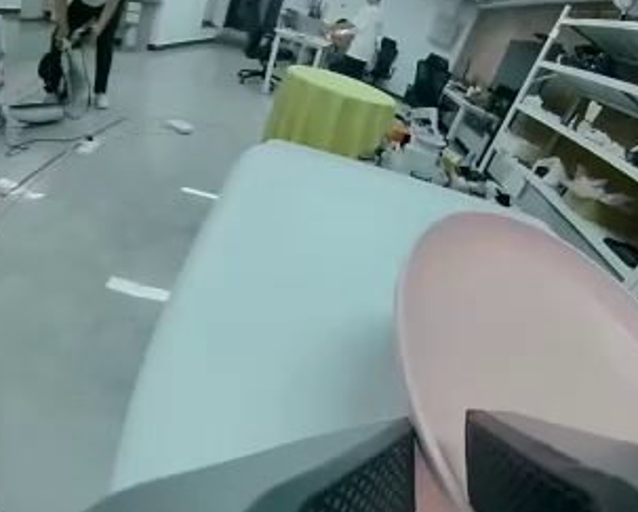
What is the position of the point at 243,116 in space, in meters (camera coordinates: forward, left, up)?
(3.081, 0.780, 1.310)

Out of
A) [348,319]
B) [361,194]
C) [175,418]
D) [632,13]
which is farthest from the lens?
[632,13]

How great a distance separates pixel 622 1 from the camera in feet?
3.836

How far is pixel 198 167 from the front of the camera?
212.3 centimetres

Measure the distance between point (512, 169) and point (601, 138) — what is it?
1.820 metres

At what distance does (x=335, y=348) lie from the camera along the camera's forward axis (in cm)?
25.1

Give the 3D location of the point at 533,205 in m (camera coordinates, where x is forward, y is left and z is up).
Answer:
(2.684, -2.127, 0.537)

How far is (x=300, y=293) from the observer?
0.291 meters

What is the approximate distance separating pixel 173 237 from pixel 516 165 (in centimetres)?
240.9

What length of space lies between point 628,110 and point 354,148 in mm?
2292

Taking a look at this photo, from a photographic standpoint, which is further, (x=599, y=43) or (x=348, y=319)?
(x=599, y=43)

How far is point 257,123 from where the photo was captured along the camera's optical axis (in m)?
3.037

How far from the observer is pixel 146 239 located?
150.8cm

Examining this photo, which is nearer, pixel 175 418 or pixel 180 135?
pixel 175 418

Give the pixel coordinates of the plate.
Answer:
(546, 346)

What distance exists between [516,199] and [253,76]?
3.981m

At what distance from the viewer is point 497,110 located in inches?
135.52

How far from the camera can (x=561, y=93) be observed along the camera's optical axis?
7.817ft
